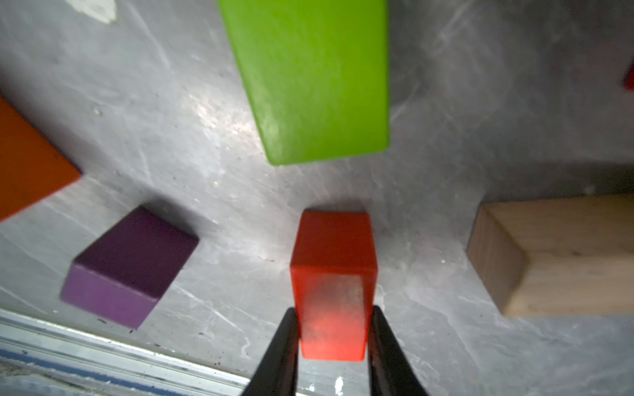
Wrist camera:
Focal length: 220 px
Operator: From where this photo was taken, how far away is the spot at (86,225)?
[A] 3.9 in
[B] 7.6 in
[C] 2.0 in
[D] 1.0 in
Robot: A
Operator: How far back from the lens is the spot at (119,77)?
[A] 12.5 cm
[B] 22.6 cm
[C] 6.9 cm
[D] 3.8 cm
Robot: C
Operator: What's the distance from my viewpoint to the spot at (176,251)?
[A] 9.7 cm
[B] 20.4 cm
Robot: A
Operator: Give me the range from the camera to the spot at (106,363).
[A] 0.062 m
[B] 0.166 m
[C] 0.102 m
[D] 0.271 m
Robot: B
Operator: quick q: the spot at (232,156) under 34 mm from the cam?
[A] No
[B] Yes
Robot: A
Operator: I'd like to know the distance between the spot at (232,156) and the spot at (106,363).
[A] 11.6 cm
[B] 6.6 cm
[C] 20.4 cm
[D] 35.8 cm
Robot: C
